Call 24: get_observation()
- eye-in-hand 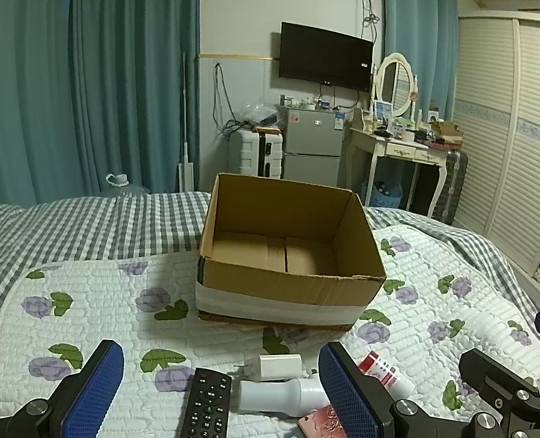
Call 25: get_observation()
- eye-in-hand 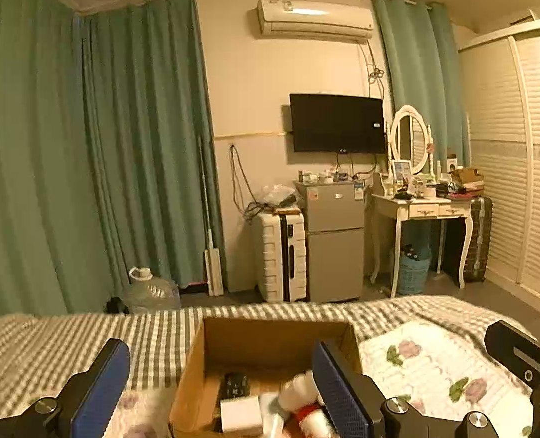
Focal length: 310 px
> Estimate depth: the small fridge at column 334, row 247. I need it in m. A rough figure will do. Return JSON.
{"value_m": 1.96}
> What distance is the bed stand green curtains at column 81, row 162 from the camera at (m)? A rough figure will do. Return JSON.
{"value_m": 1.83}
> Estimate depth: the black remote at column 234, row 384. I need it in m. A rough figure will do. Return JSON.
{"value_m": 0.40}
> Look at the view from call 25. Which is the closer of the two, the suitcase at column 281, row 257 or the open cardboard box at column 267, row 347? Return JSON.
{"value": "open cardboard box"}
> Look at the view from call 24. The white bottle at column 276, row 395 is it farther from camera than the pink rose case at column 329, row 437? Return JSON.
{"value": true}
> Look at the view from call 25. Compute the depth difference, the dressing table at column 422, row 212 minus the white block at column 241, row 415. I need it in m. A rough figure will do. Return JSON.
{"value_m": 1.59}
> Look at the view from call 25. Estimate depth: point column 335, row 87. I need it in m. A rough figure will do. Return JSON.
{"value_m": 2.15}
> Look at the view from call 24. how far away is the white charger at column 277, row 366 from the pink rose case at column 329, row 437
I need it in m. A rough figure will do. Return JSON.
{"value_m": 0.09}
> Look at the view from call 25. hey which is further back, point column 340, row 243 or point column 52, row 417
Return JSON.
{"value": "point column 340, row 243"}
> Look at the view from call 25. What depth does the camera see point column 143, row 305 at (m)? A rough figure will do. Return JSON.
{"value_m": 1.53}
